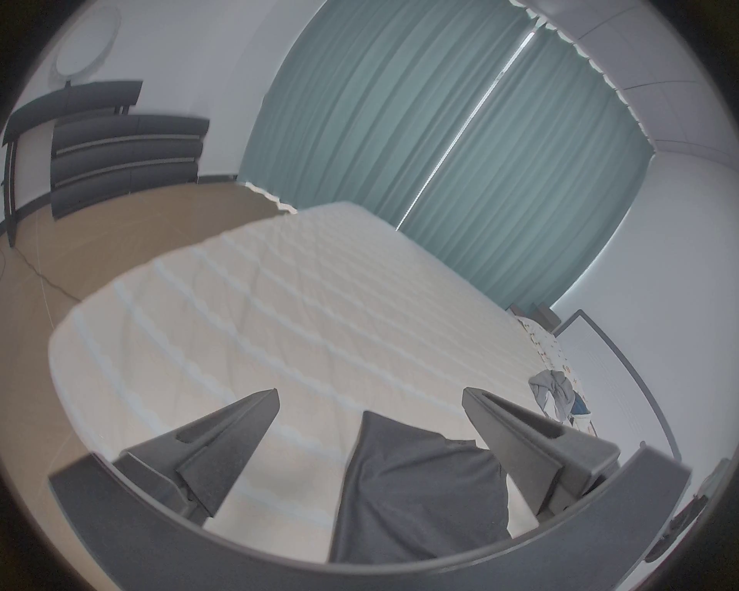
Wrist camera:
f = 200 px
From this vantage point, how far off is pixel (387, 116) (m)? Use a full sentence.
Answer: Seen from the camera, pixel (387, 116) lies at a depth of 1.179 metres.
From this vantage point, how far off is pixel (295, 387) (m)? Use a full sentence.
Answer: Seen from the camera, pixel (295, 387) lies at a depth of 0.239 metres.
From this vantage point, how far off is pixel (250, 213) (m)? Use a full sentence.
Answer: Seen from the camera, pixel (250, 213) lies at a depth of 1.355 metres.
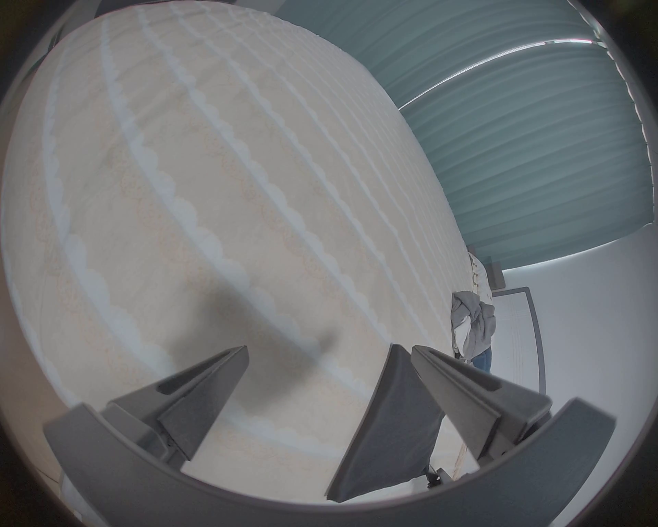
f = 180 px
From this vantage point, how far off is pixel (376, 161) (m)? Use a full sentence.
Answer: Seen from the camera, pixel (376, 161) lies at a depth of 0.323 metres.
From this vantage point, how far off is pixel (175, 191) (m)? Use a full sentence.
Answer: Seen from the camera, pixel (175, 191) lies at a depth of 0.096 metres.
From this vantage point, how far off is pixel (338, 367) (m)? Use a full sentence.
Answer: Seen from the camera, pixel (338, 367) lies at a depth of 0.159 metres.
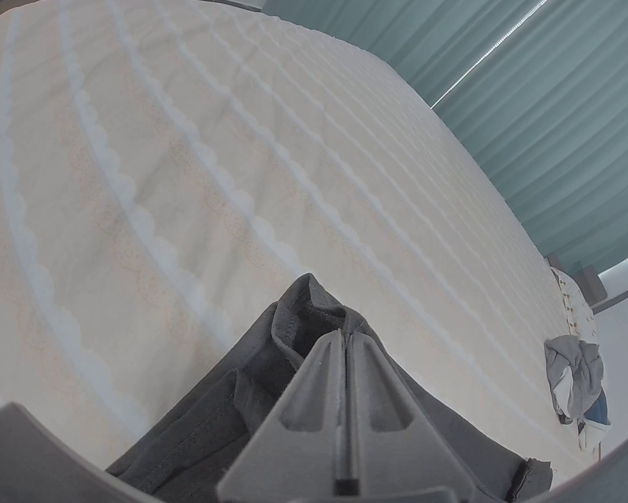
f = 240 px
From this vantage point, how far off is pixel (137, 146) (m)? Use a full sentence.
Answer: Seen from the camera, pixel (137, 146) lies at a depth of 0.156 metres.
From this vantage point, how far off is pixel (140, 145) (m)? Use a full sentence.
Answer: Seen from the camera, pixel (140, 145) lies at a depth of 0.158 metres.
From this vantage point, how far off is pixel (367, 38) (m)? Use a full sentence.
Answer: Seen from the camera, pixel (367, 38) lies at a depth of 1.161 metres.
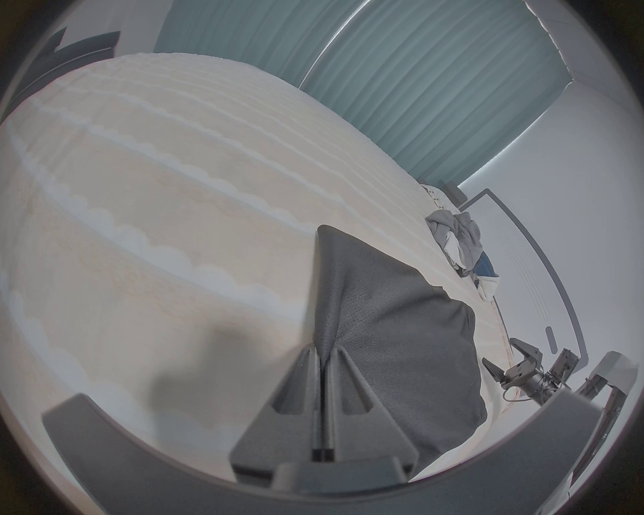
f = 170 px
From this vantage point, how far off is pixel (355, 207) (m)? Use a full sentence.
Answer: Seen from the camera, pixel (355, 207) lies at a depth of 0.238 metres.
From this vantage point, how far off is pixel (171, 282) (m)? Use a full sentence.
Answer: Seen from the camera, pixel (171, 282) lies at a depth of 0.073 metres.
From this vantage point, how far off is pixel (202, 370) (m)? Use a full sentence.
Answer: Seen from the camera, pixel (202, 370) lies at a depth of 0.062 metres.
